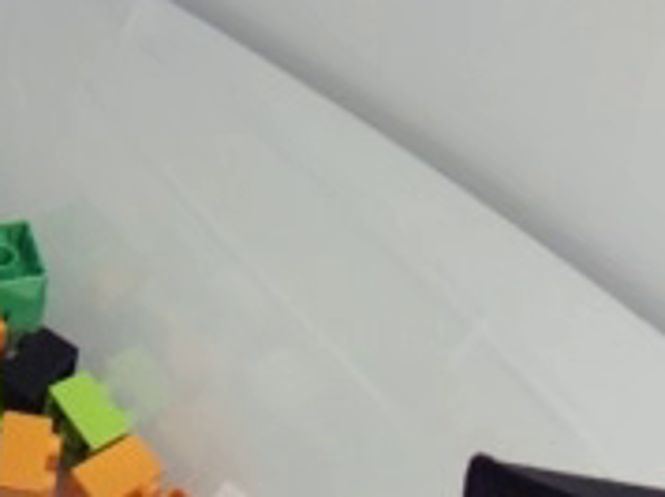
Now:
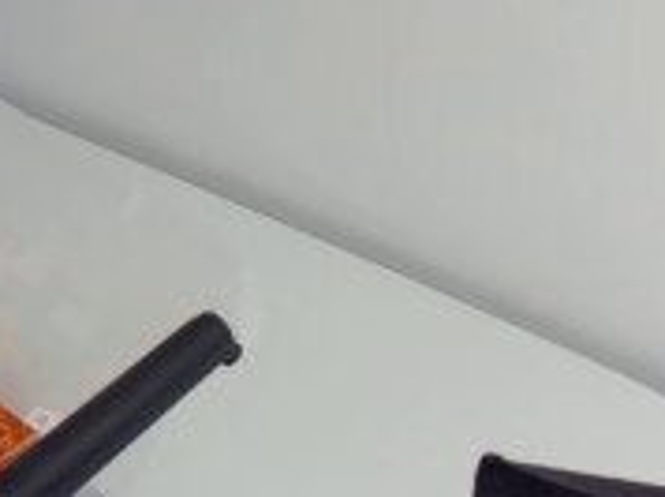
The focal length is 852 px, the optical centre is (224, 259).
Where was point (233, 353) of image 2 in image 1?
out of view
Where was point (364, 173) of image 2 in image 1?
[657, 209]
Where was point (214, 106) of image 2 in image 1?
[492, 86]
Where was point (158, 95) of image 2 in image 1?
[422, 57]
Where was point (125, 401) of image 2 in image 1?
out of view
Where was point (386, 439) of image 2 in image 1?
out of view
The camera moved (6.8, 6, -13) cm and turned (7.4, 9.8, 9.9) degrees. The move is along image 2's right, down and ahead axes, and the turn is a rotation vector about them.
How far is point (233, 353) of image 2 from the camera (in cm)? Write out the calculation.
In image 1: out of view, so can't triangulate
Depth ~ 29.3 cm
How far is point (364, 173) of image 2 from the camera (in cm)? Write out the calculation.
In image 1: (657, 209)
Lens distortion: too large to triangulate
Depth ~ 63.3 cm
